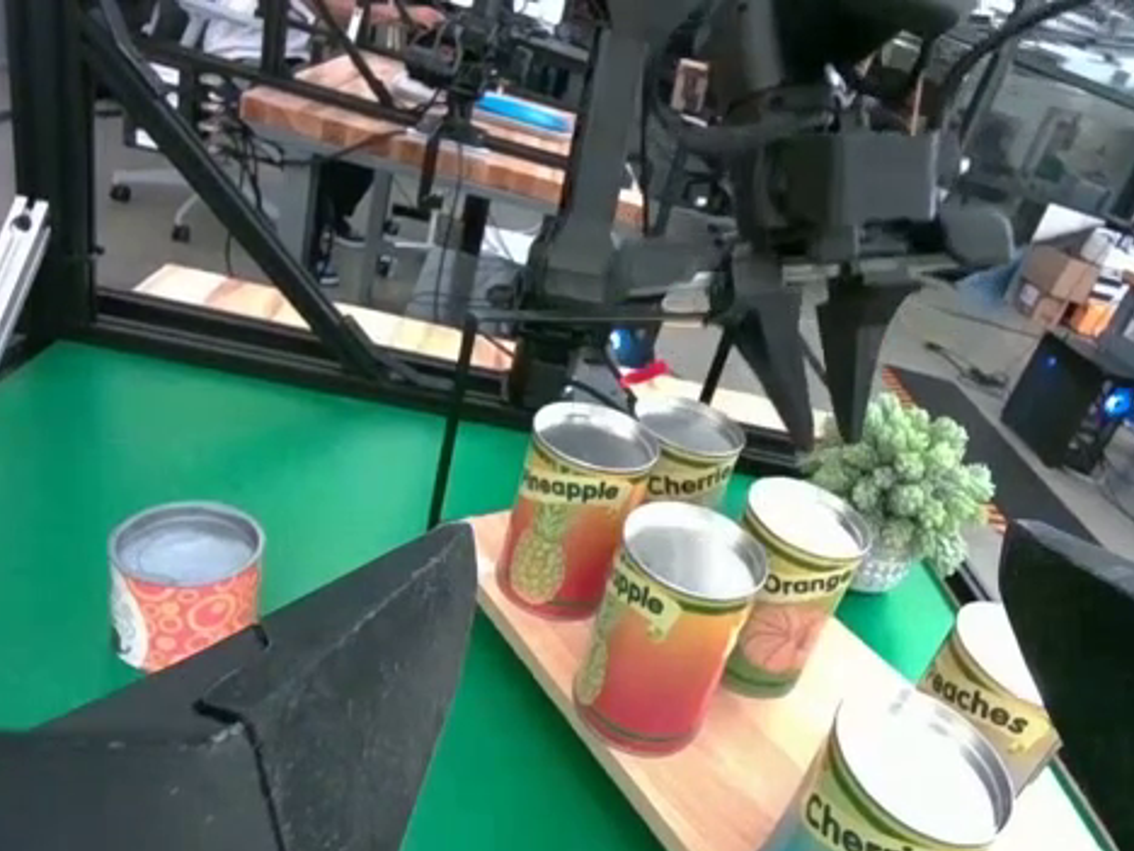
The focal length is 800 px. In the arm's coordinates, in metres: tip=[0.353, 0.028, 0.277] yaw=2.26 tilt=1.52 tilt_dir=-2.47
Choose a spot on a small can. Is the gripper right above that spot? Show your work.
Small can: at (691, 568)
Going straight down, the gripper lands: below the picture
Offset right in the picture ≈ 0.031 m
Offset up in the picture ≈ 0.196 m
Picture right, in the arm's axes = (cos(yaw), sin(yaw)) = (cos(2.26), sin(2.26)) = (-0.636, 0.772)
Picture up, in the arm's axes = (-sin(yaw), cos(yaw)) = (-0.772, -0.636)
Move = offset right × picture right + offset up × picture up = 0.031 × (-0.636, 0.772) + 0.196 × (-0.772, -0.636) = (-0.171, -0.101) m
Goal = tip + move = (0.353, 0.028) + (-0.171, -0.101) = (0.182, -0.073) m
Distance to move = √((-0.171)² + (-0.101)²) = 0.199 m
Lined up (within 0.02 m)? 0.199 ≥ 0.02, so no
